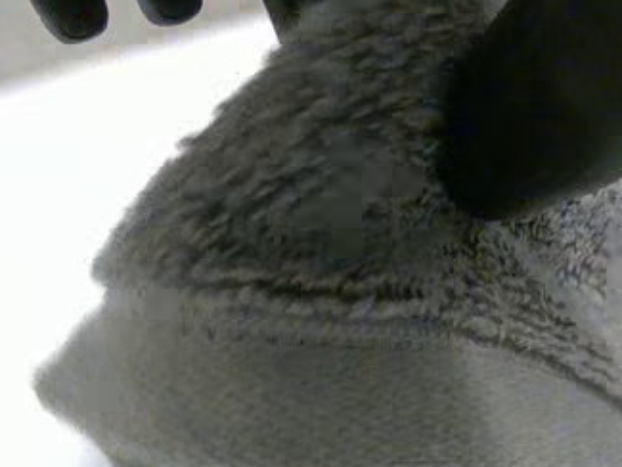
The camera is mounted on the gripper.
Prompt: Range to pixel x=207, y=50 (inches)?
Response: approximately 26.3 inches

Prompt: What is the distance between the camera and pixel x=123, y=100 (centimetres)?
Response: approximately 59.6 centimetres

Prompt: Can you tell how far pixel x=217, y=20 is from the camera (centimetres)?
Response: approximately 71.7 centimetres

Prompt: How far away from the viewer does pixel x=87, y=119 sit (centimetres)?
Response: approximately 57.8 centimetres

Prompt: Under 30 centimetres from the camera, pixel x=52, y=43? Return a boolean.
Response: false

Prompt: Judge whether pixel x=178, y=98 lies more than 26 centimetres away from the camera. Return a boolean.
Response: true

